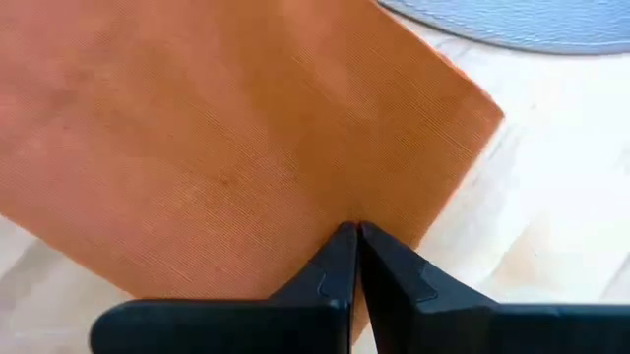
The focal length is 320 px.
Which is closer to where the photo was taken from, point (549, 68) or point (214, 197)?
Answer:
point (214, 197)
What distance is point (14, 188) from the camera at, in cm? Digits only.
Answer:
9
Report the depth value at the napkin located at (227, 139). Answer in cm. Digits only.
Answer:
10
how far away is point (140, 194) from the camera in this shot
Answer in cm. Digits only.
Answer:
10
Distance of point (105, 245) from the lens, in cm? Digits only.
Answer:
9
How far off is point (56, 300) from whoever took this picture, in cm? Digits only.
Answer:
10
what depth is point (110, 123) at
Answer in cm. Digits only.
Answer:
9
